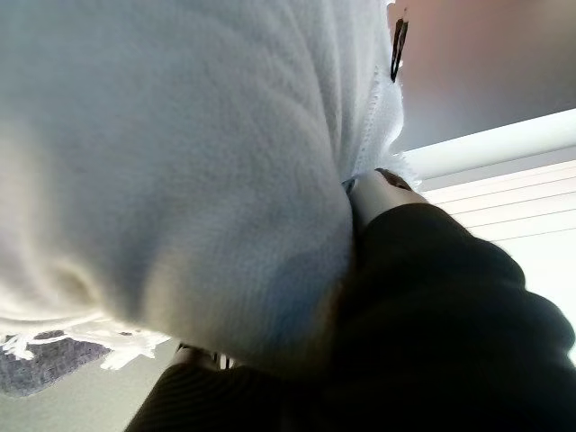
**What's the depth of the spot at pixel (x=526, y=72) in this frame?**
around 81.5 centimeters

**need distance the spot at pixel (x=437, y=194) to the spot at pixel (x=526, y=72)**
around 66.1 centimeters

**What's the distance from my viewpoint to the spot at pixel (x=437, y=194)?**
around 139.4 centimeters

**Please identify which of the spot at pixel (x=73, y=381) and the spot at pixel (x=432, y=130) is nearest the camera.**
the spot at pixel (x=73, y=381)

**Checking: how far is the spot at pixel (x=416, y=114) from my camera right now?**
around 89.6 centimeters

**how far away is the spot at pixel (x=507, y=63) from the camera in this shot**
around 82.7 centimeters

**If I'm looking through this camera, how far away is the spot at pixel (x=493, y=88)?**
around 83.8 centimeters

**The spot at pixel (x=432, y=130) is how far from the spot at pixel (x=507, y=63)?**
around 27.8 centimeters

